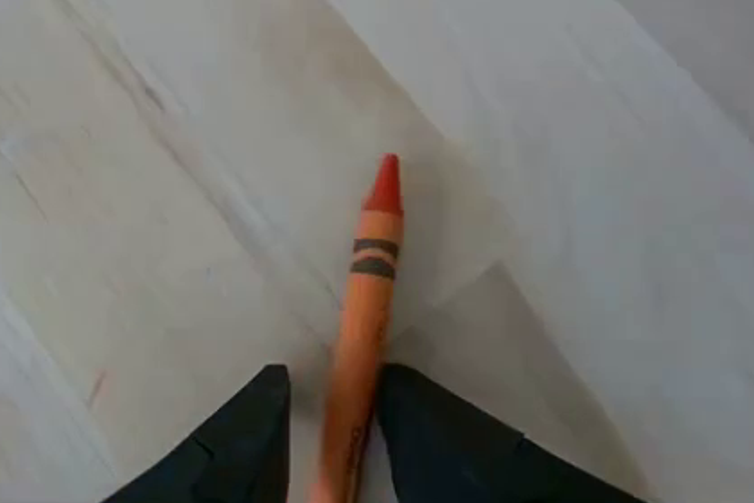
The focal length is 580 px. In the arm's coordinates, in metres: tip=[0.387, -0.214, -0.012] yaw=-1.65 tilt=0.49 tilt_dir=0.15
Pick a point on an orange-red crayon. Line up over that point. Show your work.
Orange-red crayon: at (356, 308)
Spot straight below the gripper: (346, 395)
Offset right in the picture ≈ 0.002 m
Offset up in the picture ≈ 0.015 m
Picture right, in the arm's axes = (cos(yaw), sin(yaw)) = (cos(-1.65), sin(-1.65)) = (-0.079, -0.997)
Picture up, in the arm's axes = (-sin(yaw), cos(yaw)) = (0.997, -0.079)
Move = offset right × picture right + offset up × picture up = 0.002 × (-0.079, -0.997) + 0.015 × (0.997, -0.079) = (0.015, -0.003) m
Goal = tip + move = (0.387, -0.214) + (0.015, -0.003) = (0.402, -0.217) m
Length of the move = √(0.015² + (-0.003)²) = 0.015 m
Lined up before moving (within 0.02 m)? 0.015 < 0.02, so yes
